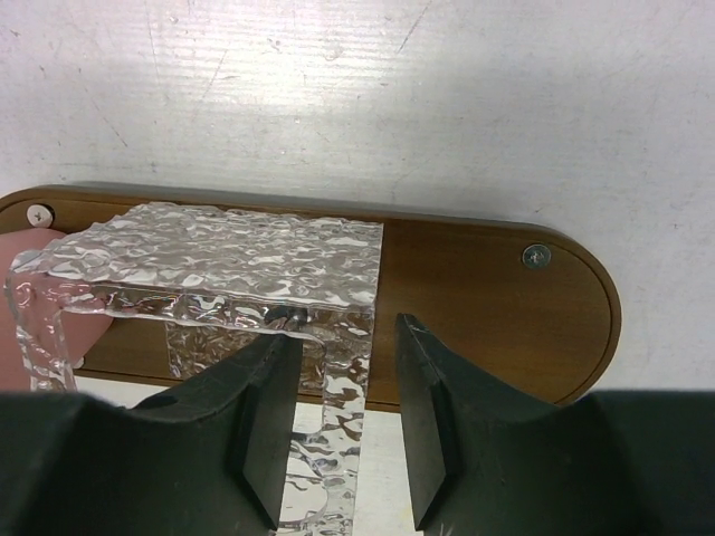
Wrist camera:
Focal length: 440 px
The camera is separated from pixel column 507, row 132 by 0.19 metres.
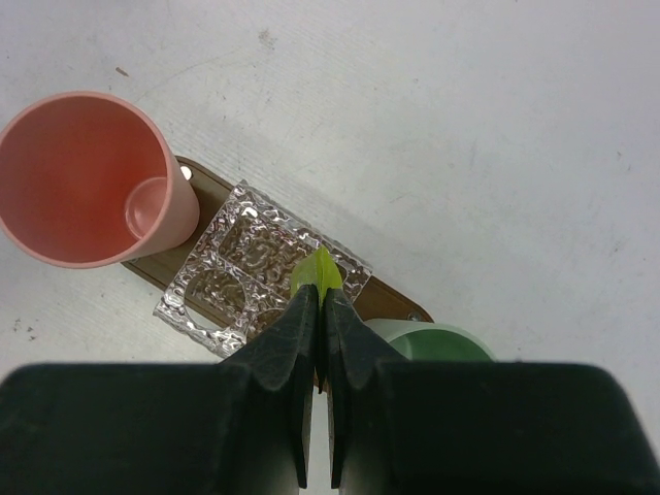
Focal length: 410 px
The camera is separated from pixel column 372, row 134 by 0.37 metres.
